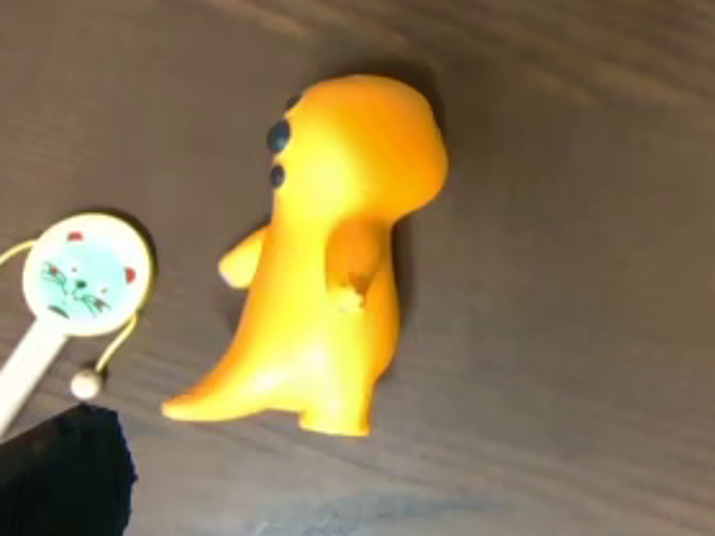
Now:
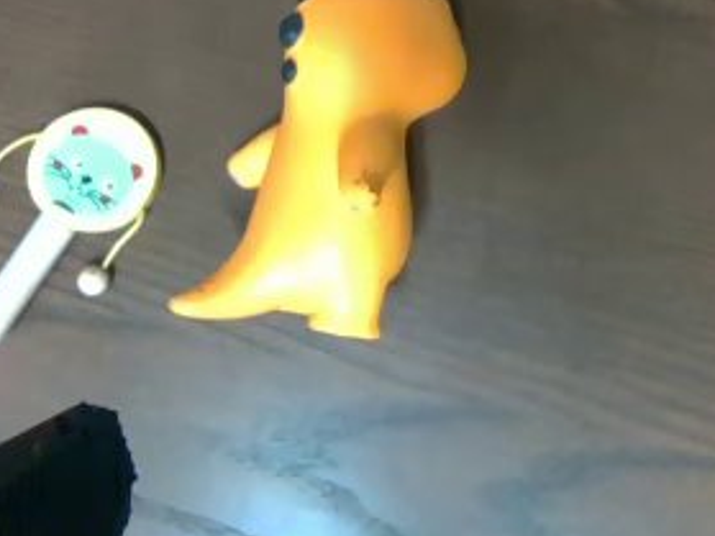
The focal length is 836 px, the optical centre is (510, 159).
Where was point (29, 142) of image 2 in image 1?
[25, 249]
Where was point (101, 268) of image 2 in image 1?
[94, 371]
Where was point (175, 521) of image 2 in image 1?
out of view
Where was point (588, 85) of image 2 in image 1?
[566, 178]
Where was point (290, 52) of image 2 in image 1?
[278, 158]
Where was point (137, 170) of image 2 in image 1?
[129, 273]
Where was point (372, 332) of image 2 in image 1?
[362, 429]
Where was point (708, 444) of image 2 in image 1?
[698, 530]
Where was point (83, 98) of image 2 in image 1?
[78, 205]
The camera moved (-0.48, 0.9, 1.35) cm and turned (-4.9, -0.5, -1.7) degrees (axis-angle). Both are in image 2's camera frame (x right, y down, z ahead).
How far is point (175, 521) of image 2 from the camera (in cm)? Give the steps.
Same point in image 1: out of view, so can't triangulate
Depth ≈ 33.2 cm
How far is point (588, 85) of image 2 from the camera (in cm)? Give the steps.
Same point in image 1: (566, 178)
Lens distortion: small
With the camera's turn undone = (566, 178) rotated by (4.9, 0.5, 1.7) degrees = (574, 108)
Parallax in y = 108 − 85 = 23 px
Pixels from centre = 108 − 159 = -51 px
Depth = (focal length × move down − pixels from centre × move ahead) ÷ parallax = (836 × 0.9 − (-51) × 1.35) ÷ 23 = (752.4 − (-68.85)) ÷ 23 = 821.25 ÷ 23 = 35.7 cm
